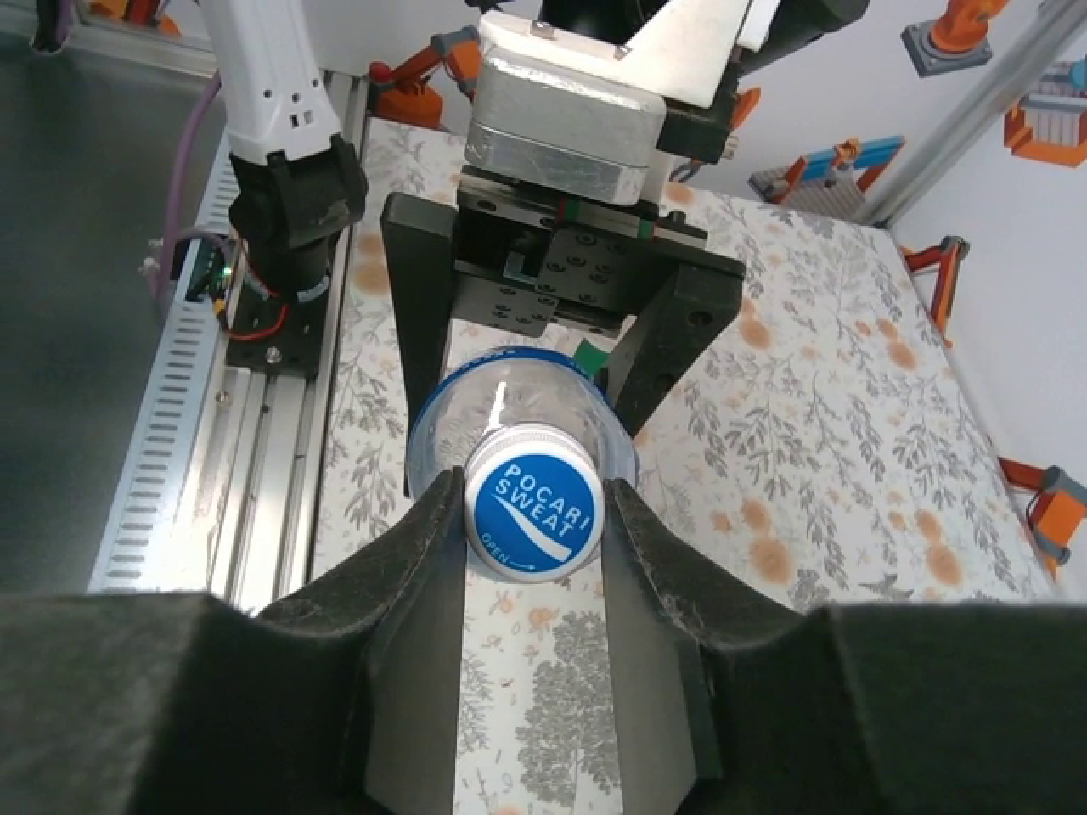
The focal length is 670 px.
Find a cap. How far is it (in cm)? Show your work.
Location: (534, 491)
Edges: (534, 423), (534, 581)
Apparent size = 581 - 423 = 158 px
Physical size: about 3.2 cm
Depth = focal length * physical size / apparent size = 670 * 3.2 / 158 = 13.6 cm
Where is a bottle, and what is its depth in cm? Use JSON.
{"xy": [537, 533], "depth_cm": 13.3}
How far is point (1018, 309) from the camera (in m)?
0.78
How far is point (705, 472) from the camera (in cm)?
61.2
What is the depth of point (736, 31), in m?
0.14
